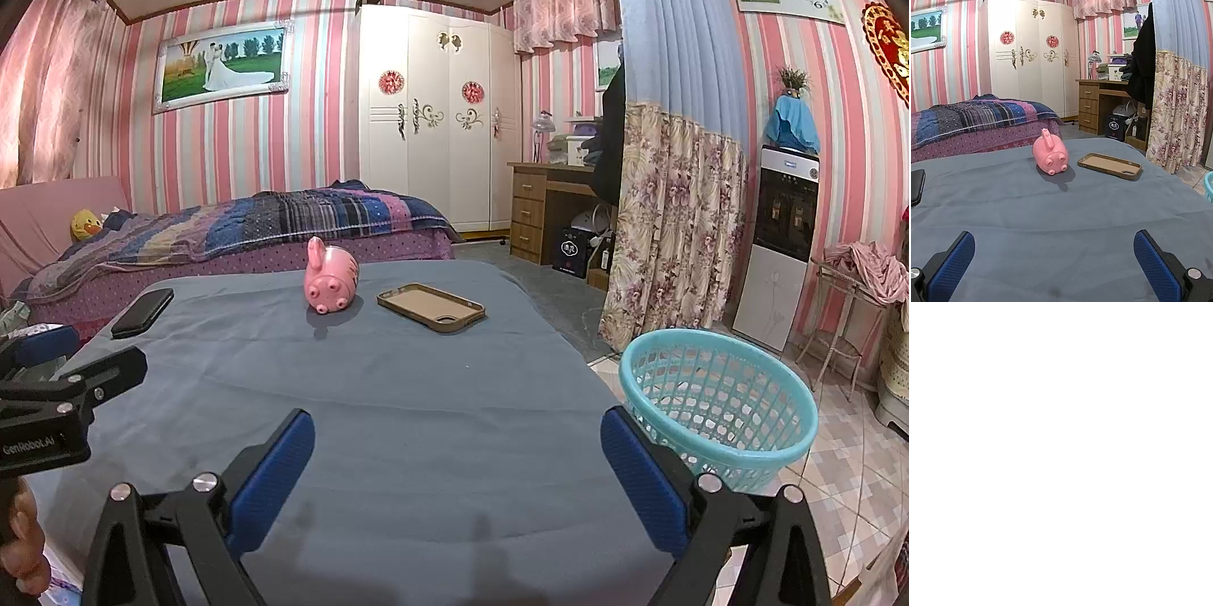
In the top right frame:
[INFO] the pink pig toy near [1051, 154] est. width (meters): 0.08
[INFO] straight-line distance the wooden desk near [1100, 104] to the bed near [933, 129] (meters): 1.98
[INFO] farther from lens, the blue-grey cloth near [1053, 217] or the pink pig toy near [1051, 154]: pink pig toy
[INFO] which nearer the wooden desk near [1100, 104] vs the bed near [933, 129]: bed
